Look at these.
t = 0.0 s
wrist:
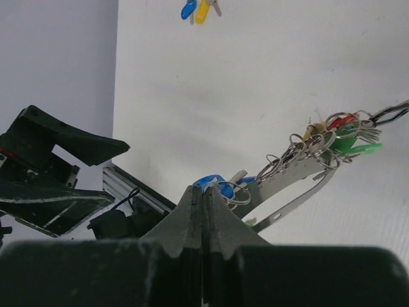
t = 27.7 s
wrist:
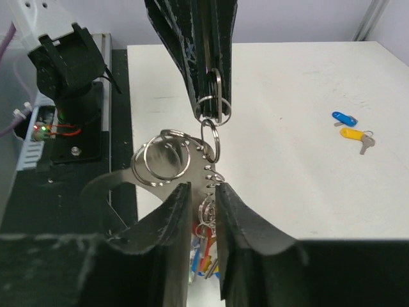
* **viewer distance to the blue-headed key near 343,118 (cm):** 53.2
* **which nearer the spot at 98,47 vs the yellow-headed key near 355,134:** yellow-headed key near 355,134
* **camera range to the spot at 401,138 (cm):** 51.1
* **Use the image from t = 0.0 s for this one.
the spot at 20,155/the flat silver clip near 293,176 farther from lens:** spot at 20,155
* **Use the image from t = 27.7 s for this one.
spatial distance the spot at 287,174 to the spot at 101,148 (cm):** 29.7
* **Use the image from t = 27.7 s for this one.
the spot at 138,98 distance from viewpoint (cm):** 52.9
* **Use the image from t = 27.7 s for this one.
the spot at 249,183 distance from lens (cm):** 41.3
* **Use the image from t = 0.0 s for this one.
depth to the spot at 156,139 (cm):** 65.5
